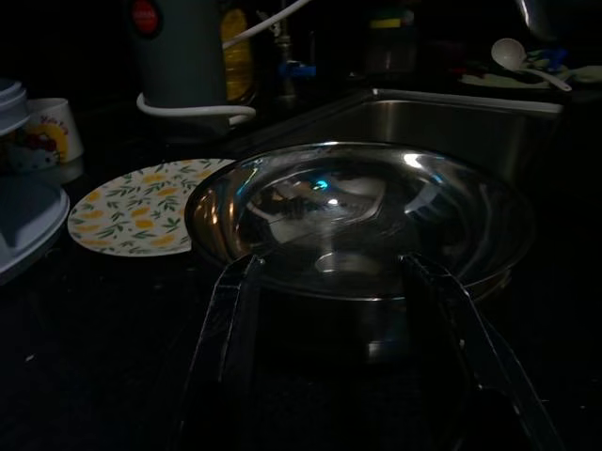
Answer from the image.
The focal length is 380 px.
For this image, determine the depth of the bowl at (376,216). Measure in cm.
24.7 centimeters
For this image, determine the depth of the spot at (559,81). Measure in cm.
73.1 centimeters
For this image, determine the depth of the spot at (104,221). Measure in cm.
33.6 centimeters
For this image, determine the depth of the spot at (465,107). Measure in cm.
77.2 centimeters
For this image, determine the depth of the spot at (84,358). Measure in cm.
20.9 centimeters
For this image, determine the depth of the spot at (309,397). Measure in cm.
18.3 centimeters
